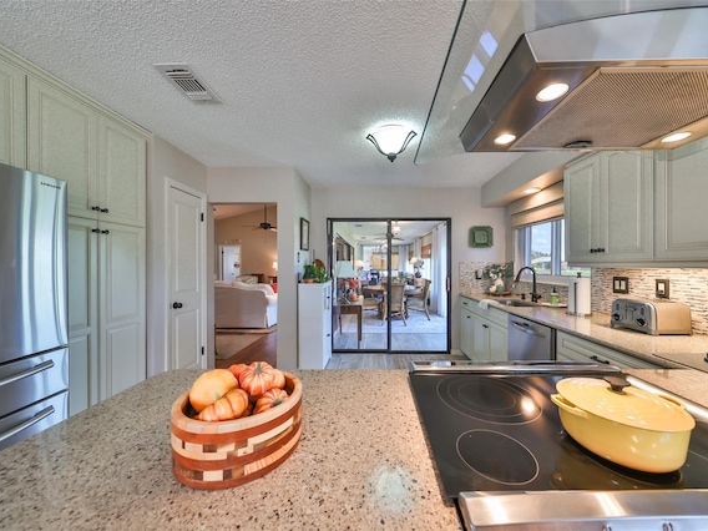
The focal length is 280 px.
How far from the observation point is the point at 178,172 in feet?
9.31

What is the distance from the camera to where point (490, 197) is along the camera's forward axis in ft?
11.5

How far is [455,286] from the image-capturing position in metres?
3.86

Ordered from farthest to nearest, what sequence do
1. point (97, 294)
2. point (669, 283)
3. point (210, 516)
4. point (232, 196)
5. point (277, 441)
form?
1. point (232, 196)
2. point (97, 294)
3. point (669, 283)
4. point (277, 441)
5. point (210, 516)

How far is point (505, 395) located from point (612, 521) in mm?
467

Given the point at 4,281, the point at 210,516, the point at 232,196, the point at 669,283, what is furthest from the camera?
the point at 232,196

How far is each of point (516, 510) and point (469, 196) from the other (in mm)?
3933

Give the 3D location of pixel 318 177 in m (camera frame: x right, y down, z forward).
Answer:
(-0.42, -1.10, 3.54)

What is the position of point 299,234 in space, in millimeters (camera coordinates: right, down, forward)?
(-625, -366, 3386)

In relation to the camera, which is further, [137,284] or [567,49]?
[137,284]

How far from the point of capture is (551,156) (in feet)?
7.58

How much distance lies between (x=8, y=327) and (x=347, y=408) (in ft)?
5.30

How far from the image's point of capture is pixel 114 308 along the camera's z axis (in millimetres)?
2193

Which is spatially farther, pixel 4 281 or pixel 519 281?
pixel 519 281

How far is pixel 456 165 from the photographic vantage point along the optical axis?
9.76 feet

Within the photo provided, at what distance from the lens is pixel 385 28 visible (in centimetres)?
131

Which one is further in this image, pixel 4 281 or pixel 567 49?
pixel 4 281

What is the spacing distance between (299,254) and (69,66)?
2231 mm

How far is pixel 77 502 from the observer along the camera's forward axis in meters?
0.50

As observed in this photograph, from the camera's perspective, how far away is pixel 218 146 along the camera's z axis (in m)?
2.71

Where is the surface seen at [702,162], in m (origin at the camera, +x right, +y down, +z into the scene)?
(1.75, -0.52, 1.29)

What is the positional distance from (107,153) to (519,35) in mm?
2676

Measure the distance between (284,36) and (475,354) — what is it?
135 inches
